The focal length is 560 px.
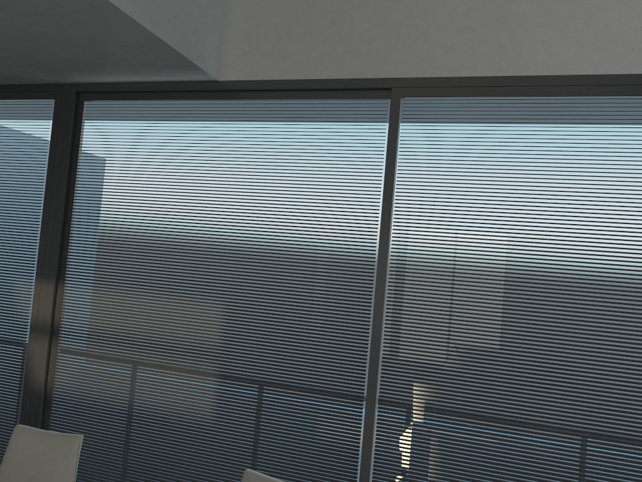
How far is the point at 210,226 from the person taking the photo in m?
3.05

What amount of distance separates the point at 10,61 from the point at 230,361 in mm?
2035

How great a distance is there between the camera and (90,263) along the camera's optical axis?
3.23 metres

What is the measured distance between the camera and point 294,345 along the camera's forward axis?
2.84 m

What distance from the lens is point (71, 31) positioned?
254 centimetres

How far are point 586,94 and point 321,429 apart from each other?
6.61ft

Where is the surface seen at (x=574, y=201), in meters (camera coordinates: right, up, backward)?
(1.14, 0.18, -2.50)

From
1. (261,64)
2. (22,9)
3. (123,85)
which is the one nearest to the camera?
(22,9)

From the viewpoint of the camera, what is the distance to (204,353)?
2.99 m

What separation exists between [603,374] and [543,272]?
0.50m

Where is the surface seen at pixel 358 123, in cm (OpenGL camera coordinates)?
(19, 60, -285)

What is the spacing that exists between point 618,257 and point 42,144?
3234 millimetres

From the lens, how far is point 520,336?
252 cm

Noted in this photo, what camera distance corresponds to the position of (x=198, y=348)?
9.93ft

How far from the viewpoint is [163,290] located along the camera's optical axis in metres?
3.09

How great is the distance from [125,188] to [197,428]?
1416mm

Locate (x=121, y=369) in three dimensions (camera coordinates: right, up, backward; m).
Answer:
(-1.12, -0.72, -3.13)

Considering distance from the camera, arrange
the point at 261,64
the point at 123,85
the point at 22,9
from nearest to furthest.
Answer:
the point at 22,9, the point at 261,64, the point at 123,85

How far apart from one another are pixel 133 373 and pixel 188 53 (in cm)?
176

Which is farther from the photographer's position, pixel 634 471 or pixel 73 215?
pixel 73 215

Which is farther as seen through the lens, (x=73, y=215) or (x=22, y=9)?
(x=73, y=215)

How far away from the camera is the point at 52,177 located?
336cm

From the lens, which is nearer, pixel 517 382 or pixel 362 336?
pixel 517 382
